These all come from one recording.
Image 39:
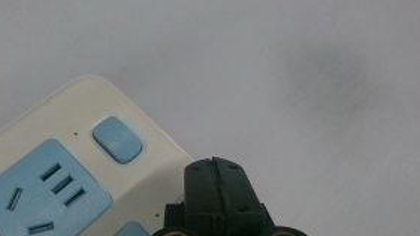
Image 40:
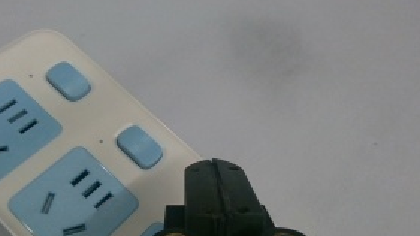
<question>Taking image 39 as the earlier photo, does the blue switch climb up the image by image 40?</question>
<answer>Yes</answer>
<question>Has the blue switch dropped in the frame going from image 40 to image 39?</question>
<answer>Yes</answer>
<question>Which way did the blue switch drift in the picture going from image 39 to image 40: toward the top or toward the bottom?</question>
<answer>Toward the top</answer>
